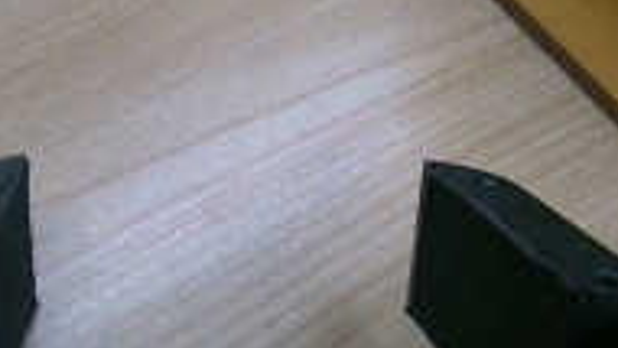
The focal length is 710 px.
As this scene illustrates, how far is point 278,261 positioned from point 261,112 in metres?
0.028

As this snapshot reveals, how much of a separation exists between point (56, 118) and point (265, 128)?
0.037 metres

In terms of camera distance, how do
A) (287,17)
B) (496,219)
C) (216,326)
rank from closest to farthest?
(496,219), (216,326), (287,17)

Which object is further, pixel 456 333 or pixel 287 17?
pixel 287 17

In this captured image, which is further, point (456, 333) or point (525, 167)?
point (525, 167)

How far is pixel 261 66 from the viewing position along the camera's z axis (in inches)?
5.25

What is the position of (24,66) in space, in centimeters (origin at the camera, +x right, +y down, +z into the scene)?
(-5.0, -1.9, 11.7)

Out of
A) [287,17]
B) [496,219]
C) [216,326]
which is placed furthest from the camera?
[287,17]

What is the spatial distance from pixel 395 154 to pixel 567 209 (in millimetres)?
33

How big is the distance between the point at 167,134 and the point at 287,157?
0.022 meters

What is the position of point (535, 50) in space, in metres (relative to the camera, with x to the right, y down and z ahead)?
(0.045, -0.025, 0.156)

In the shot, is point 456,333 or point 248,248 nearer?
point 456,333

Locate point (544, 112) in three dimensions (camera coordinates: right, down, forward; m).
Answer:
(0.045, -0.012, 0.149)

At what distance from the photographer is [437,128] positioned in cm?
14.0

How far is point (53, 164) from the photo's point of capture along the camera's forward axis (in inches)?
4.38

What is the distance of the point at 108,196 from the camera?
0.112 metres

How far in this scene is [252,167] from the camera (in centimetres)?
12.3

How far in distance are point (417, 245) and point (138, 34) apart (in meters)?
0.064

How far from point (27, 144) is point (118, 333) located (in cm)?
3.5

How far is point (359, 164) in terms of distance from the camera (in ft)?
0.428

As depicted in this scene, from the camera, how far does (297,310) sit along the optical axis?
11.4cm

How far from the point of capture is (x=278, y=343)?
0.364ft

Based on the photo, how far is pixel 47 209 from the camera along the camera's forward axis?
0.353 ft
